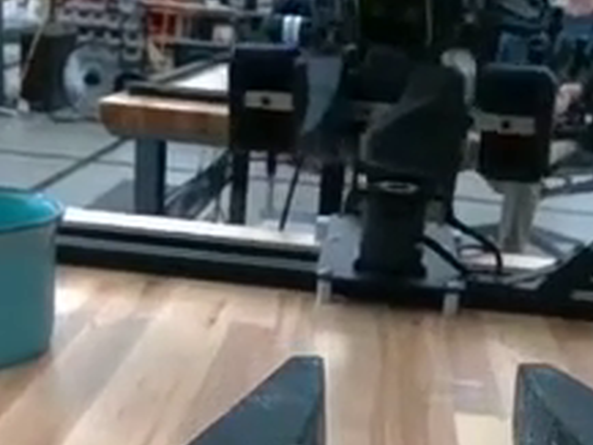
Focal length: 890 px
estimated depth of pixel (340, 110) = 0.52 meters
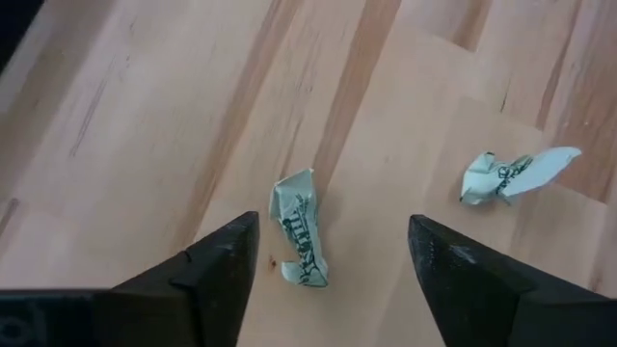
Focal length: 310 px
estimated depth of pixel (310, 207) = 0.13 meters
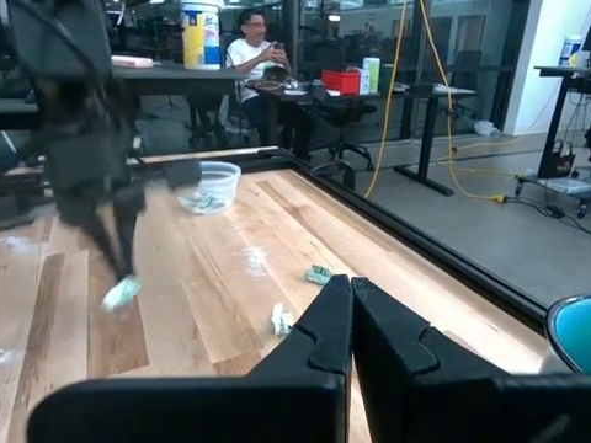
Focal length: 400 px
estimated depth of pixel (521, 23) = 4.06 meters
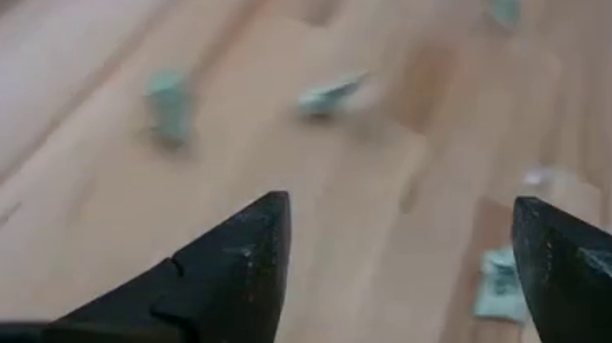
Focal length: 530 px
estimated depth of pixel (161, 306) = 0.07 meters
